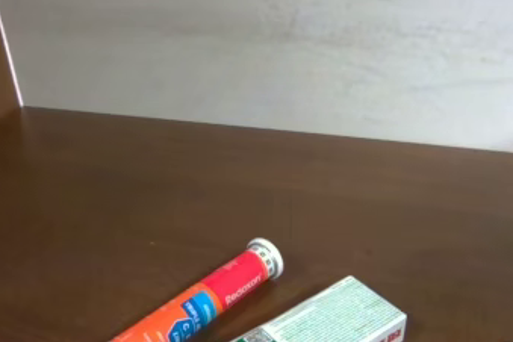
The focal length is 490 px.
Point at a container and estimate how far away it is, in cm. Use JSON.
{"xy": [167, 327], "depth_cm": 30.9}
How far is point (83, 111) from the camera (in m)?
0.723
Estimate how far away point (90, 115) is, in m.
0.706
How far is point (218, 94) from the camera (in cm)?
65.0
